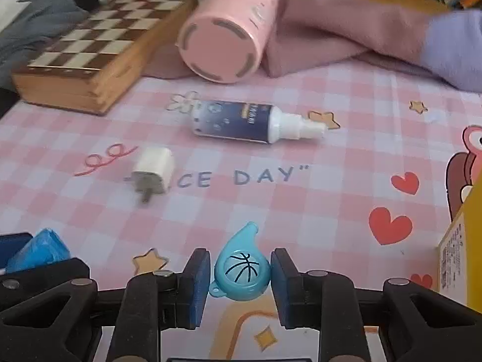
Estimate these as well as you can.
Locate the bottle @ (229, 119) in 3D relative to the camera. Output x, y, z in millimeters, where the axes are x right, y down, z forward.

(-6, -41, 309)

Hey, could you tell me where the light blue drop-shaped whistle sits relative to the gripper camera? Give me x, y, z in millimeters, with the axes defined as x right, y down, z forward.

(1, 36, 133)

